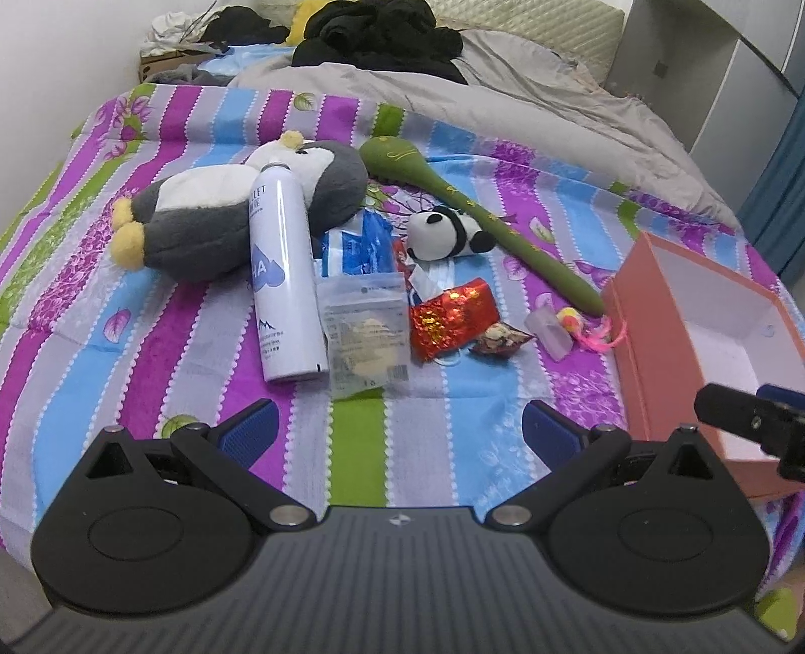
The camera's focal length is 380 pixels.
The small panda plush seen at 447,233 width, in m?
around 0.06m

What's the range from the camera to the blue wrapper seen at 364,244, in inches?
around 15in

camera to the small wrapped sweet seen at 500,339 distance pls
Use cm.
around 37cm

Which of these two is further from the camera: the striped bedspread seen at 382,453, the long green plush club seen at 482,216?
the long green plush club

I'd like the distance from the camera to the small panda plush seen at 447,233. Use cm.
around 43cm

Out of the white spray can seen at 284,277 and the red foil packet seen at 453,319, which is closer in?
the white spray can

